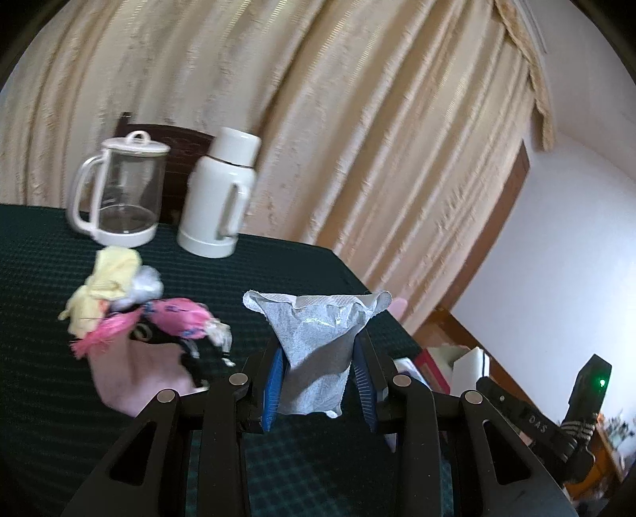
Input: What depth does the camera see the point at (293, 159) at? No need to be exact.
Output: 71 centimetres.
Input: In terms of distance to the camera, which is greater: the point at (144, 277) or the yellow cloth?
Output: The point at (144, 277).
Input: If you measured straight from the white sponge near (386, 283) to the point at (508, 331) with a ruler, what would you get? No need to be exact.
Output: White sponge not visible.
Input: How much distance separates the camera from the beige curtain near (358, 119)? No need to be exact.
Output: 64 centimetres.
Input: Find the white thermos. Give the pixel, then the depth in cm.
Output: (219, 199), 40 centimetres
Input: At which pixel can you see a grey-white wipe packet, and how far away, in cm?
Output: (318, 350), 11 centimetres
